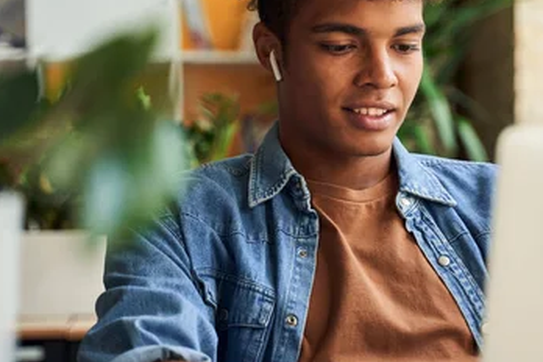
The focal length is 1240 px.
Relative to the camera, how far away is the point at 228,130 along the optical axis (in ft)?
11.3

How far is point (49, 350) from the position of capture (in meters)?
2.87

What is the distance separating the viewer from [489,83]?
165 inches

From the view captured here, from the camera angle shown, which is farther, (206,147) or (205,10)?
(205,10)

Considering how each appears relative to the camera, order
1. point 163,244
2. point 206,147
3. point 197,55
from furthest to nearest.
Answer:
point 197,55 → point 206,147 → point 163,244

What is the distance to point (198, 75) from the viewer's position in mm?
4466

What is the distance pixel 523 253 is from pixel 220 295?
859 millimetres

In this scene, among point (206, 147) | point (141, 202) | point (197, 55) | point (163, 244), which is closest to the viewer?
point (141, 202)

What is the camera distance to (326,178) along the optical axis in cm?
170

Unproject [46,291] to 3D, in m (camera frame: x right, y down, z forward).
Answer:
(-0.53, 0.26, 2.92)

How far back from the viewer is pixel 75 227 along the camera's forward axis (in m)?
0.53

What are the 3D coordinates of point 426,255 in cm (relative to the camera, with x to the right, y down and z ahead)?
(21, 10, 164)

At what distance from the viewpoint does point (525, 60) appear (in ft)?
12.6

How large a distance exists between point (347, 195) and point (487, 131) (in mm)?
2612

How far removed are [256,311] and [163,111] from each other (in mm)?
1069

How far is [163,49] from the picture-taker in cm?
53

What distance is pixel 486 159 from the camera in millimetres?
4055

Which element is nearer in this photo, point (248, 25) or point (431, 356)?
point (431, 356)

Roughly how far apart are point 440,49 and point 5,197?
11.4 ft

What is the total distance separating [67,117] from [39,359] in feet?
7.98

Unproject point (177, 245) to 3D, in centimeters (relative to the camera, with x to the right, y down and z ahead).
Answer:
(-12, 8, 155)

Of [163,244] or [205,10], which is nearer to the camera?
[163,244]

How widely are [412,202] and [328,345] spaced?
10.1 inches
